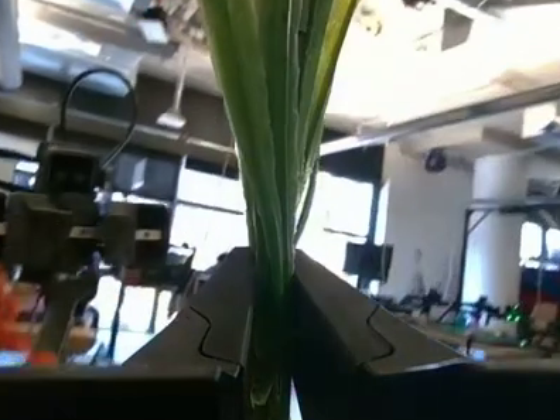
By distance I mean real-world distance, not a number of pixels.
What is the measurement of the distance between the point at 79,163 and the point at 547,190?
4956 mm

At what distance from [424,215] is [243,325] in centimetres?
503.6

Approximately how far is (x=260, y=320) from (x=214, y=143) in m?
4.556

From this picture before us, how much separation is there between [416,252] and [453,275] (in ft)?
1.300

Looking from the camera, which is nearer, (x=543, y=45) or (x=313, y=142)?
(x=313, y=142)

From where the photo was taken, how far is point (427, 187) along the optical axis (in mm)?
4982

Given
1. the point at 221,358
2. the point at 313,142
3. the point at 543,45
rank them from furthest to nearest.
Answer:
the point at 543,45
the point at 313,142
the point at 221,358

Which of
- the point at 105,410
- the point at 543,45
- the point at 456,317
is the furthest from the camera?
the point at 456,317

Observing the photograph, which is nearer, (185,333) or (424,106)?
(185,333)

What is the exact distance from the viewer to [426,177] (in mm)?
5018

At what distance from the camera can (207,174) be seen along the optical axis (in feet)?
15.394

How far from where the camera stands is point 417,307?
14.165ft

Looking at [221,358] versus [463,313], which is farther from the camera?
[463,313]

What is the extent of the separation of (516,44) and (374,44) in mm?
1054

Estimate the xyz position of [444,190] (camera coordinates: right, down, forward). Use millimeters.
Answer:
(1672, -209, 4914)

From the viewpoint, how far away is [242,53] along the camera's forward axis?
3.36 inches

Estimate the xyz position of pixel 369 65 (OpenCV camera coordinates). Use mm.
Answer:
(756, -1232, 3987)

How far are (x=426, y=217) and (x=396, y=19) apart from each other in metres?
2.186

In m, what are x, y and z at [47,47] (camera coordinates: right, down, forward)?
(-1.883, -1.319, 3.518)

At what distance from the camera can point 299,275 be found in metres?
0.093

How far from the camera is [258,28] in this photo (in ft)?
0.287

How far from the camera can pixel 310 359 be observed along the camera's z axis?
8.8 centimetres

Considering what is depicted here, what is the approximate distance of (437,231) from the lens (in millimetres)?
4791
